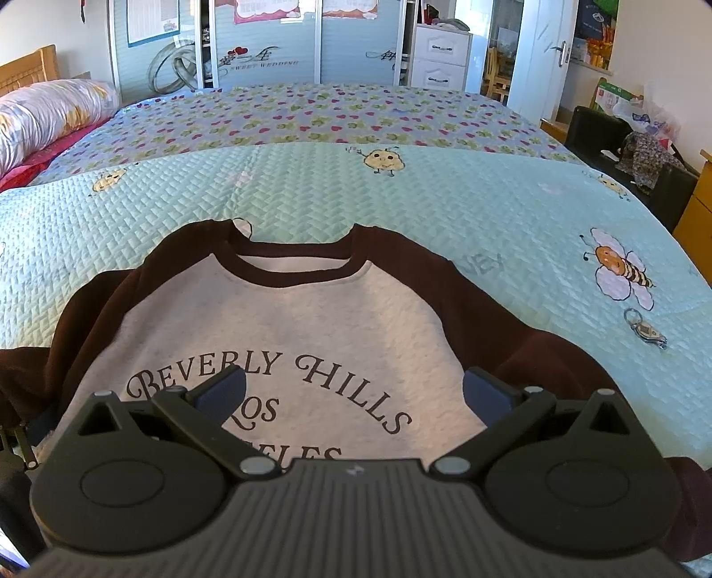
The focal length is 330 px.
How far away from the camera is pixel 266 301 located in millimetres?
301

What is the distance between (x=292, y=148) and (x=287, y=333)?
1.482ft

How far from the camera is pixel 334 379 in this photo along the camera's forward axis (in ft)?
0.805

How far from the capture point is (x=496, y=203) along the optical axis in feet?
1.559

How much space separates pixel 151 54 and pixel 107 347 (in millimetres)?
2369

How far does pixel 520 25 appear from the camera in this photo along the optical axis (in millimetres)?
2190

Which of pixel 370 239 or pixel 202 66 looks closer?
pixel 370 239

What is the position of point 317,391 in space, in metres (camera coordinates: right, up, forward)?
(-0.030, -0.076, 0.238)

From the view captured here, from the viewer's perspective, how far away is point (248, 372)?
245 mm

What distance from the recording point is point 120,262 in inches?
13.40

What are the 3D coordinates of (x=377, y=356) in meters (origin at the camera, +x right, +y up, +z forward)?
(0.015, -0.054, 0.263)

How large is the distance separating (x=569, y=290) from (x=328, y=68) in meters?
2.083

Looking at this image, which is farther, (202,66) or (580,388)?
(202,66)

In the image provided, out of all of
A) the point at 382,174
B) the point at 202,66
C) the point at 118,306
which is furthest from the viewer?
the point at 202,66

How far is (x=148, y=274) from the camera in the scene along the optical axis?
265mm

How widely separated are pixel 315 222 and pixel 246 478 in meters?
0.375

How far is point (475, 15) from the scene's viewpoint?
7.037ft

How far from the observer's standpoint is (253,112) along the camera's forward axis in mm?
834

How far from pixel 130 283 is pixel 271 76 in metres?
2.077

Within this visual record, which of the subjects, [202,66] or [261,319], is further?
[202,66]

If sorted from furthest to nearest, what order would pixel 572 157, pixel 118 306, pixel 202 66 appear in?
pixel 202 66 > pixel 572 157 > pixel 118 306

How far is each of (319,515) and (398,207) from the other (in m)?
0.431

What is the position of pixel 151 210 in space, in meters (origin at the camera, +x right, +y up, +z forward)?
(-0.318, 0.122, 0.432)
